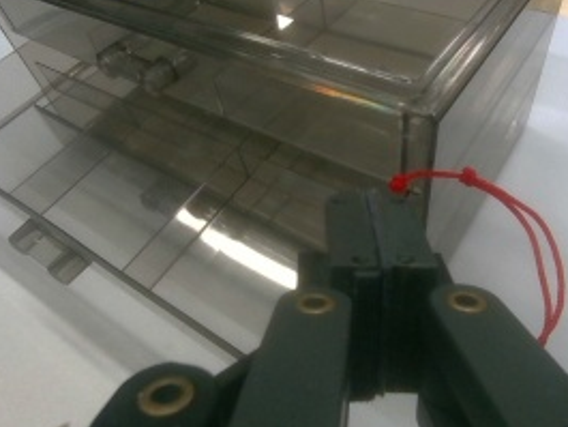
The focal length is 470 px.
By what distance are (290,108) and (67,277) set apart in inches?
3.89

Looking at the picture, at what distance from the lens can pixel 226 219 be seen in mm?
234

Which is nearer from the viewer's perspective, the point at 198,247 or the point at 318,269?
the point at 318,269

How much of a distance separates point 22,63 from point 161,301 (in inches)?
6.82

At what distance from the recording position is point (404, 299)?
0.257ft

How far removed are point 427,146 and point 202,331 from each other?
3.17 inches

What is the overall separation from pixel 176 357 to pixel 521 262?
151 mm

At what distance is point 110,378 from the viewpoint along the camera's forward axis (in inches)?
7.78

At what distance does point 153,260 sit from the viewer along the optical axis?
23.0cm

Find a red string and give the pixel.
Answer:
(543, 249)

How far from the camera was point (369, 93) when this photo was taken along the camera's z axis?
0.386 feet

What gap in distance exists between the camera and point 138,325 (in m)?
0.21

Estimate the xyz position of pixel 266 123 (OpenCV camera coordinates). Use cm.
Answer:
(-0.5, -3.0, 15.6)

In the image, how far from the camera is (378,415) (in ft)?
0.55

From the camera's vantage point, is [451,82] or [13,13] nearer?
[451,82]

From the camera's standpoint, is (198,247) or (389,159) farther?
(198,247)

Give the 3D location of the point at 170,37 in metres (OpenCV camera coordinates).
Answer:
(-0.037, -0.058, 0.156)

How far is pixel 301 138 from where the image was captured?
0.15 meters
